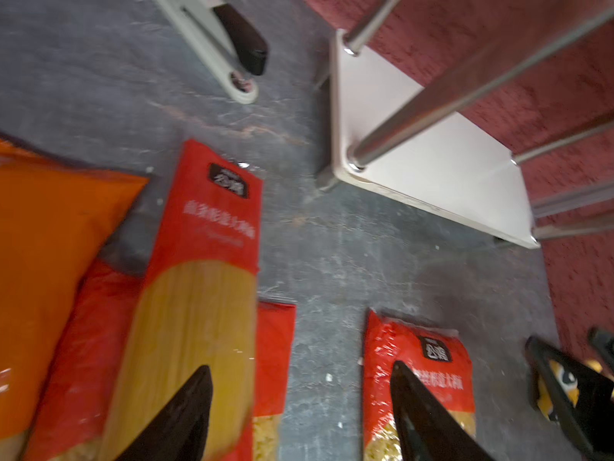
**Along the viewing direction, how far away is pixel column 175, row 377? Report lengths in mm.**
146 millimeters

**From this vantage point, how far off is pixel column 506, row 39? Report lengths in mm.**
163 millimeters

**Tell me how far into the scene the long red spaghetti pack at column 207, row 247 sits, measured from the camera. Report lengths in mm.**
191 millimeters

**Camera-to-pixel column 442, row 244 range? Report lengths in mm.**
454 millimeters

**What's the camera depth reading for pixel column 97, row 169? Report lengths in mm.**
209 millimeters

